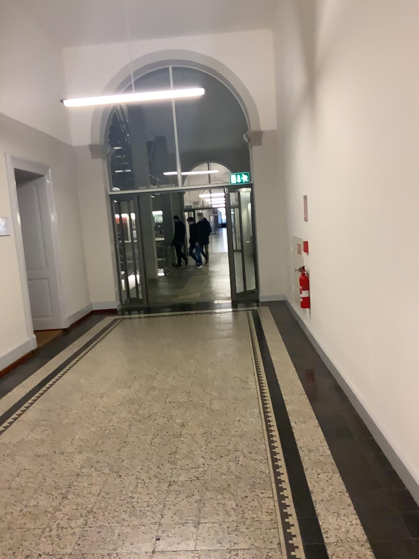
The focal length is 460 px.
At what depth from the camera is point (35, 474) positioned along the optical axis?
295cm

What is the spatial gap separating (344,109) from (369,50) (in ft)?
2.11

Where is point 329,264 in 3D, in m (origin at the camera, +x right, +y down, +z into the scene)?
(1.12, -0.08, 4.27)

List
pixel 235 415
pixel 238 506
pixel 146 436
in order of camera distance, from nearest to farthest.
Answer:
1. pixel 238 506
2. pixel 146 436
3. pixel 235 415

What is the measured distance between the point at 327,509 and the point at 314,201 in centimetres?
322

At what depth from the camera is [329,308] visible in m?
4.34

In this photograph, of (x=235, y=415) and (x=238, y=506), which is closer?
(x=238, y=506)

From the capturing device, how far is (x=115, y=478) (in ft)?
9.31

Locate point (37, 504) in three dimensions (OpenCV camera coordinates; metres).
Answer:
(-0.97, 1.31, 2.63)

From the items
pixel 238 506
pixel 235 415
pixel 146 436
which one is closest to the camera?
pixel 238 506

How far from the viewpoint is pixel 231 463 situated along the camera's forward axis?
2.91 metres

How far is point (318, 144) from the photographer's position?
441 cm

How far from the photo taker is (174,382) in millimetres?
4480

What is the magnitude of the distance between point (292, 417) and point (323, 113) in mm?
2603

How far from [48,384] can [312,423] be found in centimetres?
265

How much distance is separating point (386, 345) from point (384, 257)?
1.71ft

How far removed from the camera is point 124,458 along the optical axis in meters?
3.06

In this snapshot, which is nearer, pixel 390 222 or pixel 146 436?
pixel 390 222

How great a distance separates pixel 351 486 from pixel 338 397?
4.10ft

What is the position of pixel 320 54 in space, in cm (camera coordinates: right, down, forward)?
(99, -192, 407)

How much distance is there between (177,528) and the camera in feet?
7.70

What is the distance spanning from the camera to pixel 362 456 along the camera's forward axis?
9.36 ft
